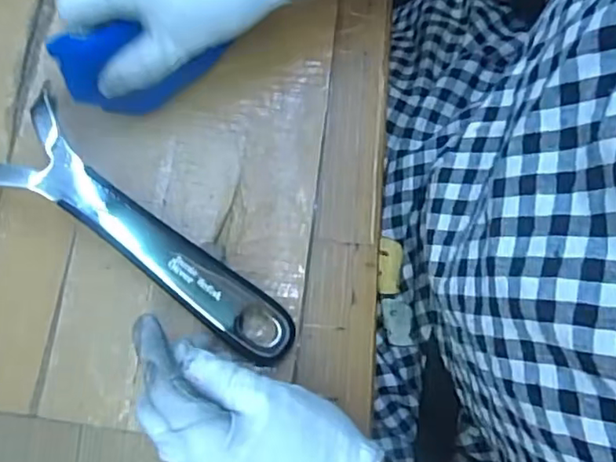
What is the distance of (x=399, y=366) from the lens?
1.383 feet

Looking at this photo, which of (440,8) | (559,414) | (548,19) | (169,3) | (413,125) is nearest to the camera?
(559,414)

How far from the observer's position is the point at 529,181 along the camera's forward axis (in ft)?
0.802

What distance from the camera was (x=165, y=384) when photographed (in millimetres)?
281

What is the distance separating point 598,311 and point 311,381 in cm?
18.0

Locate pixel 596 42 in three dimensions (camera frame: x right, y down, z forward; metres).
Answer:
(0.100, -0.065, 0.222)

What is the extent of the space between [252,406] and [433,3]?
13.58 inches

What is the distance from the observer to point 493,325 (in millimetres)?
250

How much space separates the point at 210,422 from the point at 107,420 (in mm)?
91

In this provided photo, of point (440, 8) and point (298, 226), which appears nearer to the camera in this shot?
point (298, 226)

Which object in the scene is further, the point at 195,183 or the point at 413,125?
the point at 413,125

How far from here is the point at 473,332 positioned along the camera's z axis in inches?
10.45

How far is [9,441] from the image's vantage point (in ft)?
1.050

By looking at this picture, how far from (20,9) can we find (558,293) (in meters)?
0.361

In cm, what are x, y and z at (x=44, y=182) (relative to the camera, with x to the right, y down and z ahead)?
(-14.5, -2.7, 31.7)

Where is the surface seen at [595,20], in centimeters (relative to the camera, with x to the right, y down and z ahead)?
(10.0, -7.4, 22.4)

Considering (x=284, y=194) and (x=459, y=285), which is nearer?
(x=459, y=285)

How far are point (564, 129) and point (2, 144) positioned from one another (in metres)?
0.317

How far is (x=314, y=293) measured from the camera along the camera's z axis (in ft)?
1.173

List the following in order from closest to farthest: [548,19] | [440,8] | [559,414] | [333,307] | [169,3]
[559,414]
[548,19]
[169,3]
[333,307]
[440,8]

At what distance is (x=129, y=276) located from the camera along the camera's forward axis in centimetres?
34.7

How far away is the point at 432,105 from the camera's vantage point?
0.418 metres

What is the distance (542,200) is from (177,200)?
20.5 centimetres
